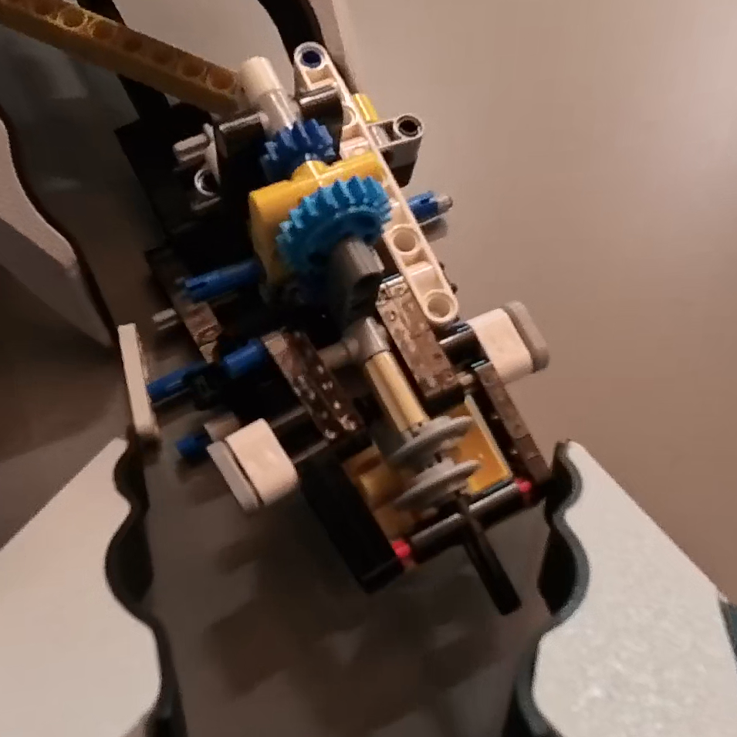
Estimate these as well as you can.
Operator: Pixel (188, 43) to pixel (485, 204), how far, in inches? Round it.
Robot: Around 4 inches, point to point.
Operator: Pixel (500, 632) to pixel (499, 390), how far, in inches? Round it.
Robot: Around 2 inches, point to point.
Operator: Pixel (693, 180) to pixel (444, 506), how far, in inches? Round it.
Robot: Around 6 inches, point to point.
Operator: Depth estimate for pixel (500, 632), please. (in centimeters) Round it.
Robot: Depth: 14 centimeters.
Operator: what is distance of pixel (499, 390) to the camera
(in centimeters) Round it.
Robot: Close to 12 centimeters.
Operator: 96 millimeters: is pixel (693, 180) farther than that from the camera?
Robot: yes
